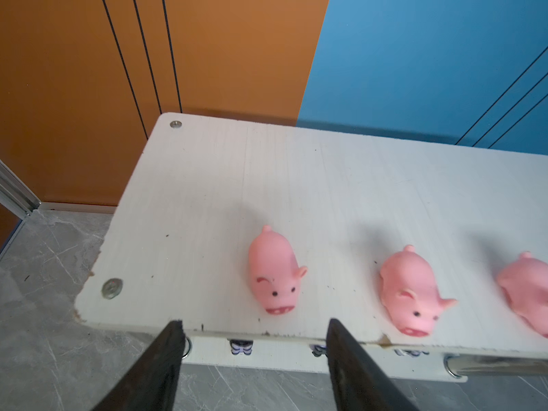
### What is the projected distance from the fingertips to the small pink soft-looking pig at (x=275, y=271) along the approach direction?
4.2 centimetres.

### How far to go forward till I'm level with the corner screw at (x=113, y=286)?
4.7 centimetres.

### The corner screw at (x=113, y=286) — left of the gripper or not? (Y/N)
Y.

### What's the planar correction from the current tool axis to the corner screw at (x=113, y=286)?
Left by 8.8 centimetres, down by 2.3 centimetres.

